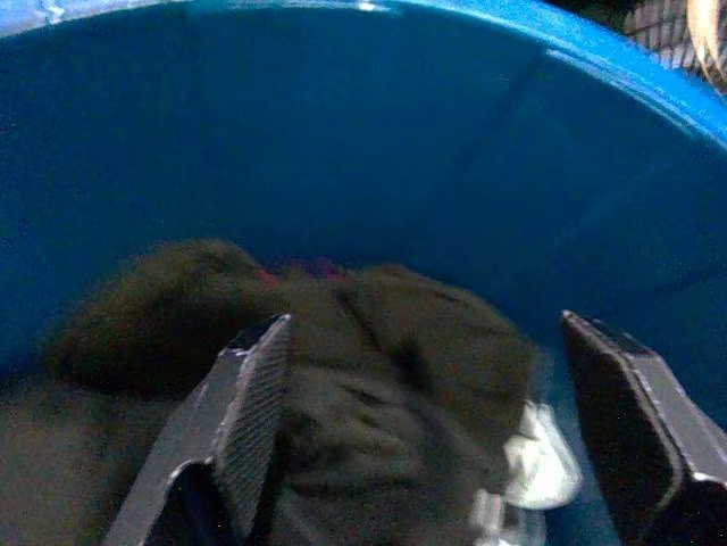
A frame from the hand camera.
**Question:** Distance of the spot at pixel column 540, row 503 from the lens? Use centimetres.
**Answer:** About 20.4 centimeters.

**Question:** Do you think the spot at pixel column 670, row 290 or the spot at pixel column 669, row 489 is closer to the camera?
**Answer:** The spot at pixel column 669, row 489 is closer to the camera.

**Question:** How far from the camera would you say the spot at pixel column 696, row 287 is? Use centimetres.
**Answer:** The camera is 16.2 centimeters from the spot at pixel column 696, row 287.

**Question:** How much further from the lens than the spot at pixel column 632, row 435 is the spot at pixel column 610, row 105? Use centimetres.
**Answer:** The spot at pixel column 610, row 105 sits 7.2 centimeters further back.

